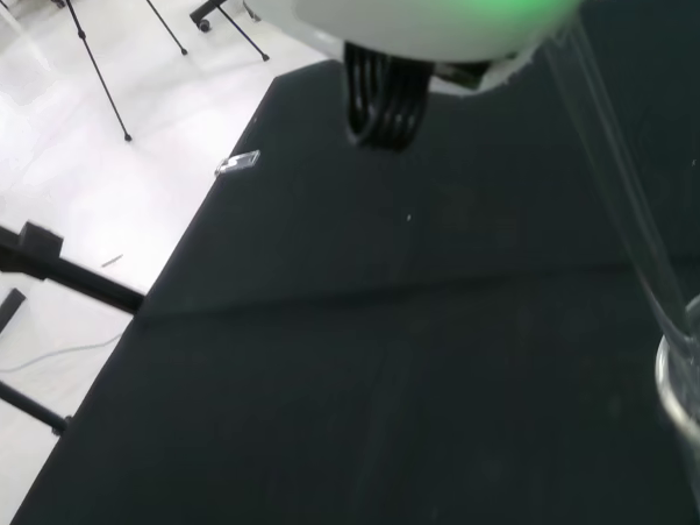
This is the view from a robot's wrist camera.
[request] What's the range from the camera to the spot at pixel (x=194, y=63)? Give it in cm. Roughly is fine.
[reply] approx. 320cm
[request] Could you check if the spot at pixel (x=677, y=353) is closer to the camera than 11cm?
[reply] no
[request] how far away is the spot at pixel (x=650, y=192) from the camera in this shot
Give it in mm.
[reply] approx. 405mm
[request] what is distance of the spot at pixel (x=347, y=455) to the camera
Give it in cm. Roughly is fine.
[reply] approx. 37cm
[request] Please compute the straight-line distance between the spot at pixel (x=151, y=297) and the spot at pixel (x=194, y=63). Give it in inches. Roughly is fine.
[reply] approx. 112in
